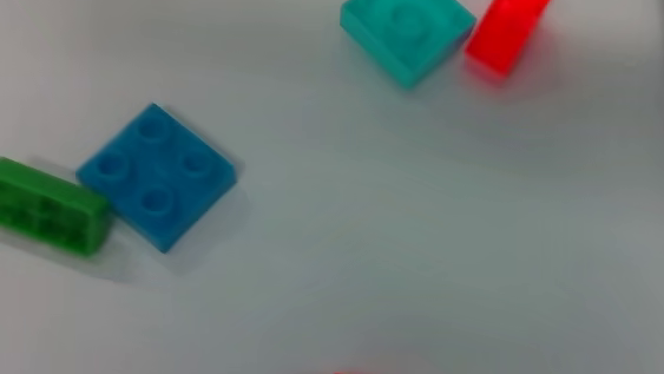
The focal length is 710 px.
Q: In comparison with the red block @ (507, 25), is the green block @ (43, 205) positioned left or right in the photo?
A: Left
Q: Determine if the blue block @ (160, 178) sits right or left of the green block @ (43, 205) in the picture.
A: Right
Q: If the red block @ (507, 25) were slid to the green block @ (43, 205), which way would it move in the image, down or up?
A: Down
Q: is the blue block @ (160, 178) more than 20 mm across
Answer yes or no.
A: Yes
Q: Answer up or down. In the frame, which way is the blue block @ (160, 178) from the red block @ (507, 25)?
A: Down
